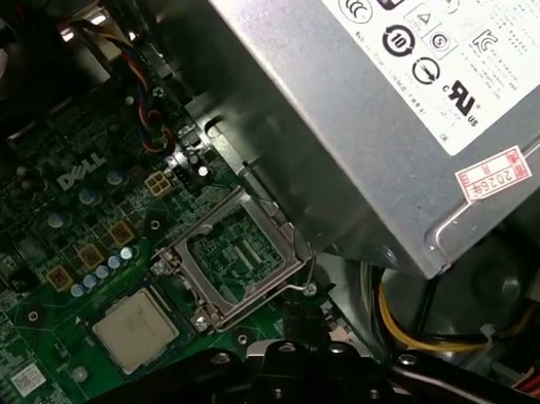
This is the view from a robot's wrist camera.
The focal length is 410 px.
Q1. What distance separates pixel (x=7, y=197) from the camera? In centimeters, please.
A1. I'd say 21.4 centimeters.

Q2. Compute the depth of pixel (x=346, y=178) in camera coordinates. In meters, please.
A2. It's 0.080 meters away.

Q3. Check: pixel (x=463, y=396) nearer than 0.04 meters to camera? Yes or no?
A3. No.

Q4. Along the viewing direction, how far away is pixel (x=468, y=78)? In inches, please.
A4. It's about 3.2 inches away.

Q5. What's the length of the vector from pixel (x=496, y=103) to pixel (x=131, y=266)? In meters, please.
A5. Best guess: 0.185 meters.

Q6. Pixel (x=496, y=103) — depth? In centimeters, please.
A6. Approximately 8.1 centimeters.

